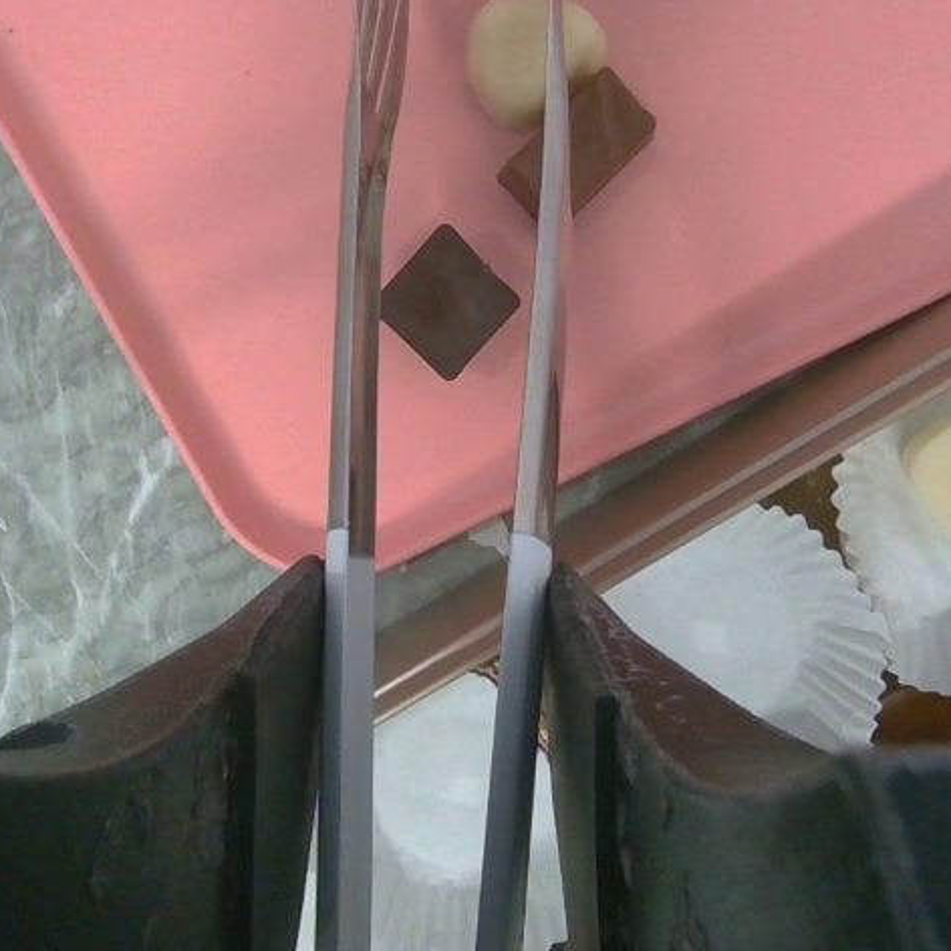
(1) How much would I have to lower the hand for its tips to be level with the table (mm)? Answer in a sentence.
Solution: I'd estimate 89 mm.
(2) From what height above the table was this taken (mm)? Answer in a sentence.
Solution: It's 231 mm up.
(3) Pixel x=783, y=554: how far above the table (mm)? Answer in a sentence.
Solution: Its height is 23 mm.
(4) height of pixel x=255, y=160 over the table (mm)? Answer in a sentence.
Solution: Its height is 0 mm.
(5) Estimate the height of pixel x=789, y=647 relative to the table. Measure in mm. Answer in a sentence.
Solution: Its height is 17 mm.
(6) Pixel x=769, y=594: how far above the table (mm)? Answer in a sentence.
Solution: Its height is 17 mm.
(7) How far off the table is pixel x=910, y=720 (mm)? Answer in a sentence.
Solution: Its height is 17 mm.
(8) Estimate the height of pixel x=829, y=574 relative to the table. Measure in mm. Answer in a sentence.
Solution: It's 25 mm up.
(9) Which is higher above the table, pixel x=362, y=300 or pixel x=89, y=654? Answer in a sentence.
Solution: Pixel x=362, y=300 is higher.
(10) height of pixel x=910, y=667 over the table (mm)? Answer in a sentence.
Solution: Its height is 17 mm.
